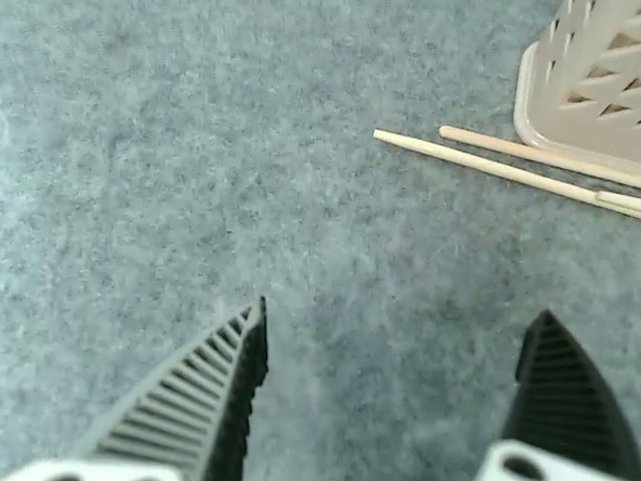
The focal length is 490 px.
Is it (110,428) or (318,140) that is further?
(318,140)

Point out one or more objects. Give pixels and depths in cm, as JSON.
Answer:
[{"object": "grey table", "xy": [139, 142], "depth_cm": 20.0}]

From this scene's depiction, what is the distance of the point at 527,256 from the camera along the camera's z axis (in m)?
0.19

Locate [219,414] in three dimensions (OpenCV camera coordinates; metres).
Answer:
(-0.018, 0.032, 0.089)

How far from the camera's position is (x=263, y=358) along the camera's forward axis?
0.402 ft

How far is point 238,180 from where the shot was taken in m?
0.20

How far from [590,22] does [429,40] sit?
0.251ft

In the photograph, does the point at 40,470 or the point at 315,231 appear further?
the point at 315,231

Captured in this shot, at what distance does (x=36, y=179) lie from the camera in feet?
0.64

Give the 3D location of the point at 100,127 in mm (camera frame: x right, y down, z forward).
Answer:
(-91, -47, 202)

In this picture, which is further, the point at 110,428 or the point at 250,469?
the point at 250,469

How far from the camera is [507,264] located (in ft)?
0.61

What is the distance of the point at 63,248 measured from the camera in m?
0.18

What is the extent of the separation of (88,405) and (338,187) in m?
0.12

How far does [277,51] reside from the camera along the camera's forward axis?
0.716 ft

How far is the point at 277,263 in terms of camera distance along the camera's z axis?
184 mm

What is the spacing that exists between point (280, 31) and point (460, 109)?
8.8cm

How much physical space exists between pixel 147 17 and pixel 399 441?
20.7cm
